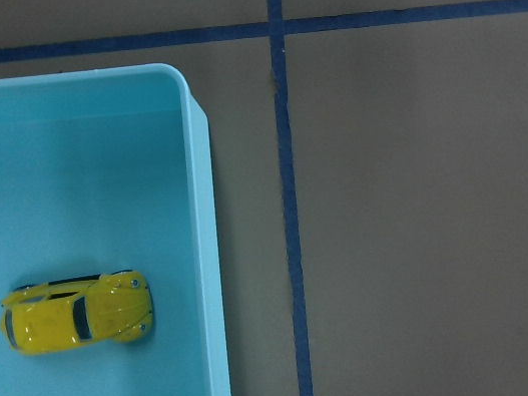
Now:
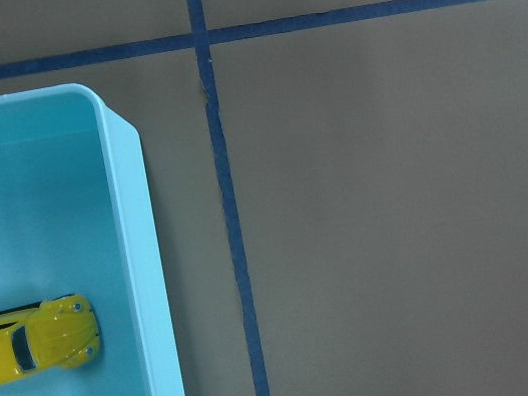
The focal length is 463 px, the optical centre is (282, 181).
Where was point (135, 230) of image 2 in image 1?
[202, 213]
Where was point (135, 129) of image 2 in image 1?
[205, 114]
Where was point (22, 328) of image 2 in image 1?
[82, 298]
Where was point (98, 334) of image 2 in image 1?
[151, 311]
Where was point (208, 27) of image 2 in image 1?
[285, 17]
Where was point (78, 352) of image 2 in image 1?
[132, 327]
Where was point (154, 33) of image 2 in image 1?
[230, 20]
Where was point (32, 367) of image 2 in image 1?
[88, 337]
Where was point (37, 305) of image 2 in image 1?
[96, 277]
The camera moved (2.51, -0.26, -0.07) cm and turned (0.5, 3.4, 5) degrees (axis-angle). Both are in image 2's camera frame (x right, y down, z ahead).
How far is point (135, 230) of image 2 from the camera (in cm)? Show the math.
Match in image 1: (202, 213)
Lens distortion: small
With the camera's turn undone = (202, 213) rotated by (-0.5, -3.4, -5) degrees = (177, 226)
Disparity in x = 177 - 135 = 42 px
Pixels from centre = 177 - 282 = -105 px
Depth = (focal length * move right - pixels from centre * move ahead) / disparity = (463 * 2.51 - (-105) * (-0.07)) / 42 = (1162.13 - 7.35) / 42 = 1154.78 / 42 = 27.5 cm
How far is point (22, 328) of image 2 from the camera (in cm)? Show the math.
Match in image 1: (82, 298)
Lens distortion: small
With the camera's turn undone = (82, 298) rotated by (-0.5, -3.4, -5) degrees = (60, 324)
Disparity in x = 60 - 22 = 38 px
Pixels from centre = 60 - 282 = -222 px
Depth = (focal length * move right - pixels from centre * move ahead) / disparity = (463 * 2.51 - (-222) * (-0.07)) / 38 = (1162.13 - 15.54) / 38 = 1146.59 / 38 = 30.2 cm
